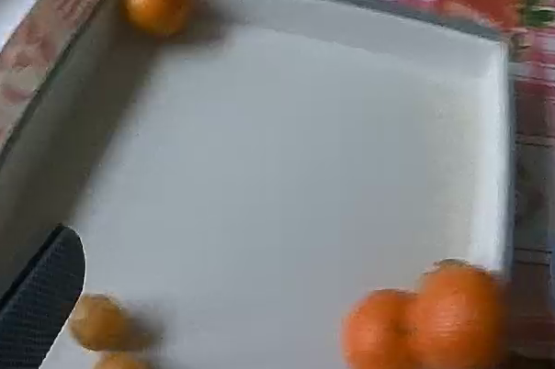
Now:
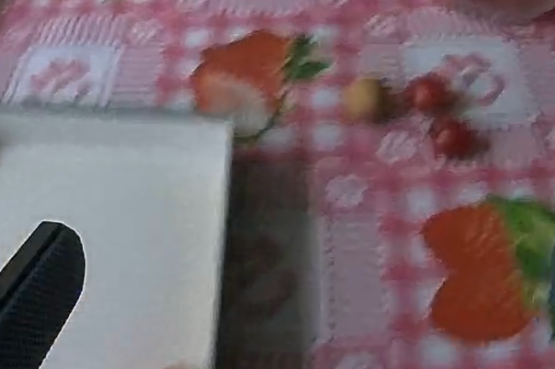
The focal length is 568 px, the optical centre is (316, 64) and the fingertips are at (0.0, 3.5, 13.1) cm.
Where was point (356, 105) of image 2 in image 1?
out of view
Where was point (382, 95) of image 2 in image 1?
out of view
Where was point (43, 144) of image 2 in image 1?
[285, 31]
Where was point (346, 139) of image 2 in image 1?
out of view
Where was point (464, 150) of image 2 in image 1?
out of view
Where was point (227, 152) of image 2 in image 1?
[504, 66]
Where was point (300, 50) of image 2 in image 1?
out of view
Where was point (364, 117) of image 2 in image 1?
out of view
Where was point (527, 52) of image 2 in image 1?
out of view
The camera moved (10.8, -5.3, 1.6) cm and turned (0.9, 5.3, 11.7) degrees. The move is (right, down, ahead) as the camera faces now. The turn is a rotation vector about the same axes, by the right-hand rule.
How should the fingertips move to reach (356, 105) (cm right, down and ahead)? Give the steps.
Same point in image 1: out of view, so can't triangulate
Estimated depth ≈ 30.7 cm
Right of the camera = (x - centre x) × depth / focal length = (356 - 316) × 30.7 / 568 = 2.2 cm
Down from the camera = (y - centre y) × depth / focal length = (105 - 64) × 30.7 / 568 = 2.2 cm
Offset = (right, down, depth) - fingertips = (2.2, 2.2, 30.7) - (0.0, 3.5, 13.1) = (2.2, -1.3, 17.6) cm
Is that point where the fingertips would close? no
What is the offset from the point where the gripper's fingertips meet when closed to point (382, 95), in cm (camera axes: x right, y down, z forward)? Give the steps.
Same point in image 1: out of view, so can't triangulate
Estimated depth ≈ 30.7 cm
Right of the camera = (x - centre x) × depth / focal length = (382 - 316) × 30.7 / 568 = 3.6 cm
Down from the camera = (y - centre y) × depth / focal length = (95 - 64) × 30.7 / 568 = 1.7 cm
Offset = (right, down, depth) - fingertips = (3.6, 1.7, 30.7) - (0.0, 3.5, 13.1) = (3.6, -1.8, 17.6) cm
Is that point where the fingertips would close? no
